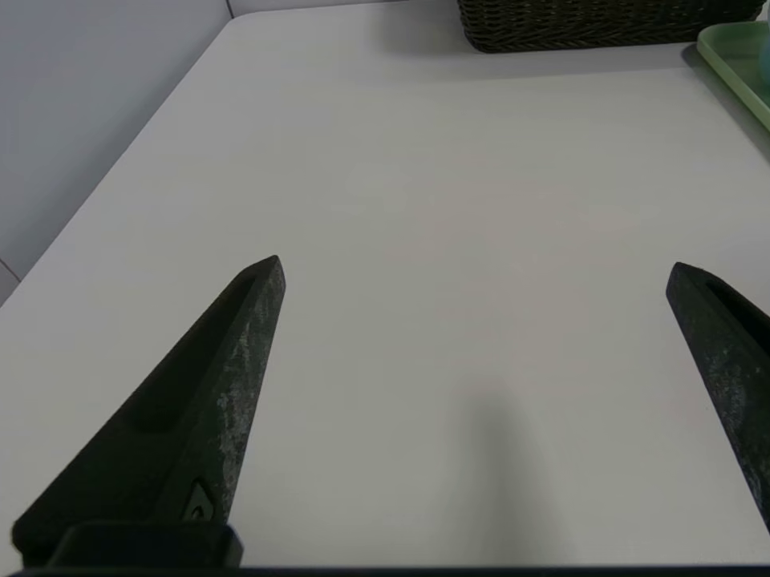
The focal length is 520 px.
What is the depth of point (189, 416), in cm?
7.6
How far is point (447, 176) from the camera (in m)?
0.31
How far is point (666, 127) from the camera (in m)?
0.33
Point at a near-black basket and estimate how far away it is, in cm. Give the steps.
Location: (508, 25)
Edge pixels: (464, 26), (707, 26)
Size in pixels = 707 - 464 = 243 px
Real size ≈ 19.6 cm
Distance = focal length × real size / size in pixels = 520 × 19.6 / 243 = 41.9 cm
